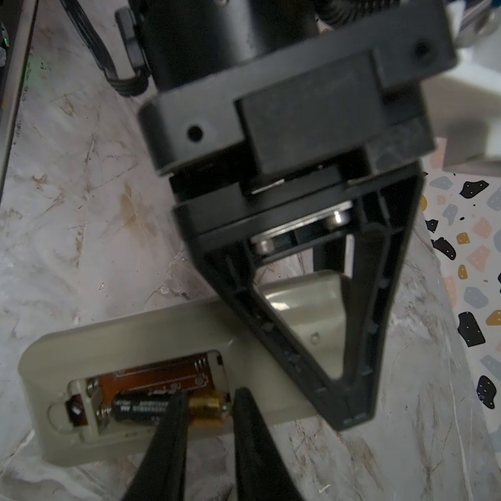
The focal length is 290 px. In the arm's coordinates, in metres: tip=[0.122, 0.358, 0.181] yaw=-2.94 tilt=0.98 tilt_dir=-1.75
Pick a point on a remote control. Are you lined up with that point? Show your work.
Remote control: pixel (163, 336)
Going straight down, the gripper lands at: (195, 402)
Gap right in the picture ≈ -0.013 m
Gap up in the picture ≈ 0.020 m
Picture right, in the arm's axes = (cos(yaw), sin(yaw)) = (cos(-2.94), sin(-2.94)) = (-0.980, -0.200)
Picture up, in the arm's axes = (-sin(yaw), cos(yaw)) = (0.200, -0.980)
Move = gap right × picture right + gap up × picture up = -0.013 × (-0.980, -0.200) + 0.020 × (0.200, -0.980) = (0.017, -0.017) m
New position = tip + move = (0.122, 0.358) + (0.017, -0.017) = (0.139, 0.341) m
Distance to move = √(0.017² + (-0.017)²) = 0.024 m
Lined up (within 0.02 m)? 0.024 ≥ 0.02, so no
